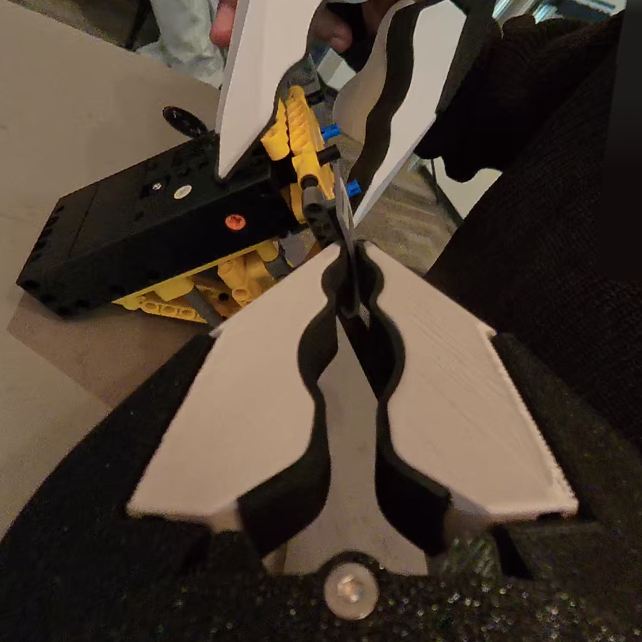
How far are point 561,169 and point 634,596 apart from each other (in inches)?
10.89

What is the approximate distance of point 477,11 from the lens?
182mm

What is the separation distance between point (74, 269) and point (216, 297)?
0.057 metres

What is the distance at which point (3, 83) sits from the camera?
26.6 centimetres

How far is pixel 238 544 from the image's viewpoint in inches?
2.45

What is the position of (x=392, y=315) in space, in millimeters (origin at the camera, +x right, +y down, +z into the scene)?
(16, -2, 100)

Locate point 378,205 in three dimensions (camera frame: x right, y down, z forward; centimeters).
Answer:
(30.1, -59.2, 234.1)

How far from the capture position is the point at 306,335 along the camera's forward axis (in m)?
0.096

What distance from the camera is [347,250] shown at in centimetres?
12.8

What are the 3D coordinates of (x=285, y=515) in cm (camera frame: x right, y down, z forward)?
(-0.5, 2.9, 7.4)

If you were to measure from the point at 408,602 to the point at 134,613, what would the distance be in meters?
0.029

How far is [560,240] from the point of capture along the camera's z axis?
259 millimetres

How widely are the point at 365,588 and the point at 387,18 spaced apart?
21.6 centimetres

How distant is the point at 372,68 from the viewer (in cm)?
20.3

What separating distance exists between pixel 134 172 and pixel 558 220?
0.747 ft

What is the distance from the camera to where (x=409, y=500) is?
72mm

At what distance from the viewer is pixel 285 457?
0.238 ft
